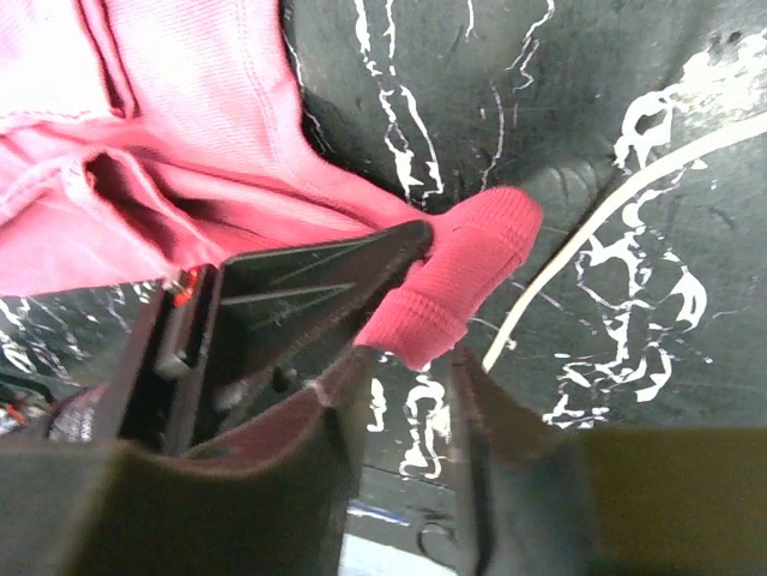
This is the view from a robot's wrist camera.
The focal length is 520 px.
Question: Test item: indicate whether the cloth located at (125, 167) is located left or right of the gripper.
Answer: left

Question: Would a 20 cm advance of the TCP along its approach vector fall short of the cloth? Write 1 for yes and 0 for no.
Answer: 0

